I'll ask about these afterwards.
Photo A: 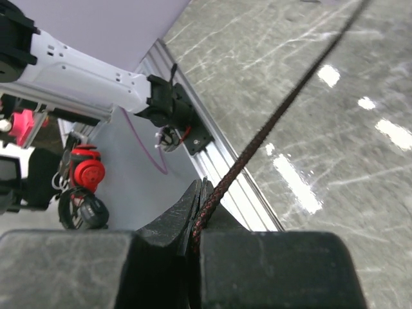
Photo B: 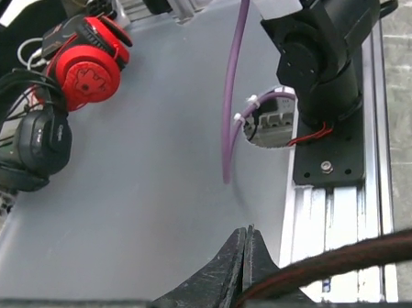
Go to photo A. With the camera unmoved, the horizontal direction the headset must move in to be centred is right.
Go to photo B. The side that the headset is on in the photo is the left.
